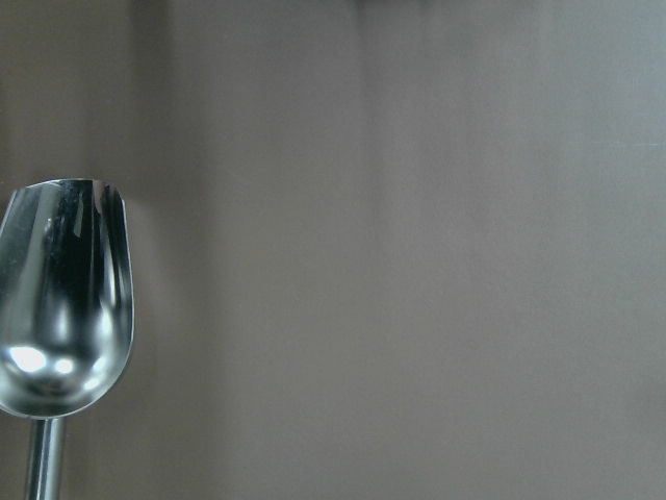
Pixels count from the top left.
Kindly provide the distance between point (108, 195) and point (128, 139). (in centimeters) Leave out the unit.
4.0
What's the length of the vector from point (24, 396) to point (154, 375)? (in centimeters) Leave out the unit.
7.5
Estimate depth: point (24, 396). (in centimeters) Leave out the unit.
28.3
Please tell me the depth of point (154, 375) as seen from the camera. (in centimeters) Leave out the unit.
32.7
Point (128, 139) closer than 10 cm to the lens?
nope
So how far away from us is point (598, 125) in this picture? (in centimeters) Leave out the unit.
32.7
